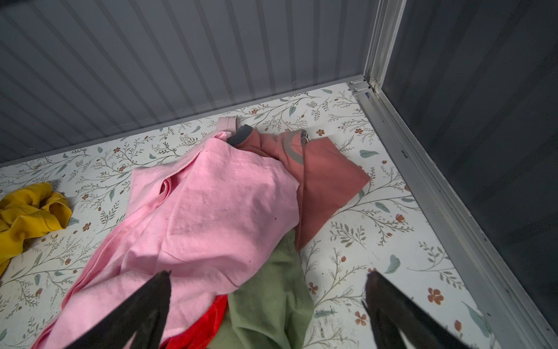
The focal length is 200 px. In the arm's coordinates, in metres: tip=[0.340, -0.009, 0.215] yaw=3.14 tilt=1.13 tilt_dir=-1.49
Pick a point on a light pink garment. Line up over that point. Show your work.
Light pink garment: at (212, 212)
Where the gripper would land: (290, 307)
Gap right in the picture: about -0.078 m
Gap up in the picture: about 0.082 m
Picture right, in the arm's axes = (cos(yaw), sin(yaw)) = (cos(3.14), sin(3.14)) = (-1.000, 0.002)
Picture up, in the arm's axes = (-sin(yaw), cos(yaw)) = (-0.002, -1.000)
Move = gap right * picture right + gap up * picture up = -0.078 * (-1.000, 0.002) + 0.082 * (-0.002, -1.000) = (0.078, -0.082) m
New position = tip + move = (0.340, -0.009) + (0.078, -0.082) = (0.418, -0.091) m
Distance to move = sqrt(0.078^2 + (-0.082)^2) = 0.113 m
Already lined up (within 0.02 m)? 0.113 >= 0.02, so no
